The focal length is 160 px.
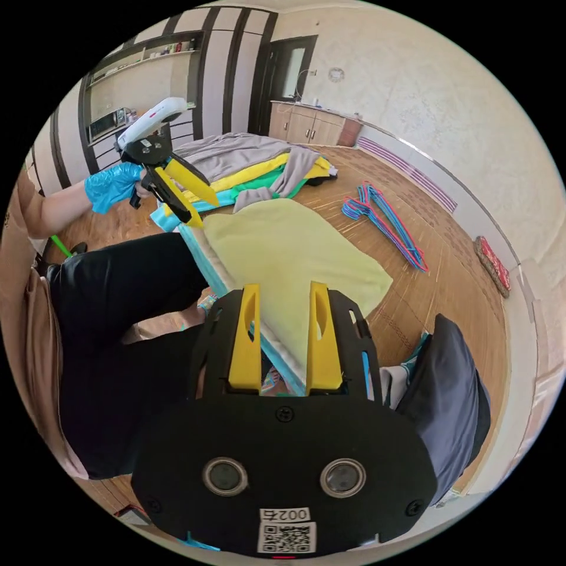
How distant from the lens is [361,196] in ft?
2.076

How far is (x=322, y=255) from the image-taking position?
13.04 inches

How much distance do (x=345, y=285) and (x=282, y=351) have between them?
16.9 cm

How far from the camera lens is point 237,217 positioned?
1.122 feet

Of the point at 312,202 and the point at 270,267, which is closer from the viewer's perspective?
the point at 270,267

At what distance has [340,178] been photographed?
2.353ft

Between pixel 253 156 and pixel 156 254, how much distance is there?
0.544m

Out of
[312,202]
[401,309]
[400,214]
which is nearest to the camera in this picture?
[401,309]

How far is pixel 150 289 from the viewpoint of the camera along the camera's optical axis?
0.304m

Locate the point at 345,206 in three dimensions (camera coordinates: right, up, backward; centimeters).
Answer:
(20.6, 27.3, -50.3)

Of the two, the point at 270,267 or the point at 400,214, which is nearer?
the point at 270,267

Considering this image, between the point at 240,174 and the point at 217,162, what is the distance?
0.554ft

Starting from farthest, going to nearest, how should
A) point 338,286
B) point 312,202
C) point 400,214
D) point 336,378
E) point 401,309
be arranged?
1. point 400,214
2. point 312,202
3. point 401,309
4. point 338,286
5. point 336,378

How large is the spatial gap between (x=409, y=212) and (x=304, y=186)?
65.5 centimetres

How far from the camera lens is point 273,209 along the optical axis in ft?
1.213

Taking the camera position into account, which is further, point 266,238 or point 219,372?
point 266,238

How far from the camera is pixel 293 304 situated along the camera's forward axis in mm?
278

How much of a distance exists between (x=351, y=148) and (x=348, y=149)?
0.177 meters

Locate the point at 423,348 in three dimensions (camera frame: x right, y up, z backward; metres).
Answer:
(0.305, -0.137, -0.270)

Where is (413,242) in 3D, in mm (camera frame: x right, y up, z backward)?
(450, 155, -464)

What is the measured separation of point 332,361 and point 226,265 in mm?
273

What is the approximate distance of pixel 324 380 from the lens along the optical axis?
6.0 centimetres

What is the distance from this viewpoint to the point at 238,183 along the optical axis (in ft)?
1.465
